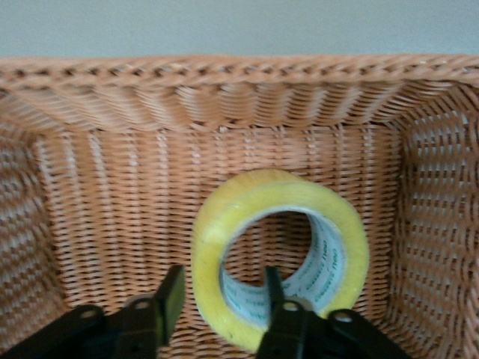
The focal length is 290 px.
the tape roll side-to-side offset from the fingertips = right 3 inches
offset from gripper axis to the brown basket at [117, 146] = left 3 inches and up 3 inches
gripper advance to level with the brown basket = 2 inches
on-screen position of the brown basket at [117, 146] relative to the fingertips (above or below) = above
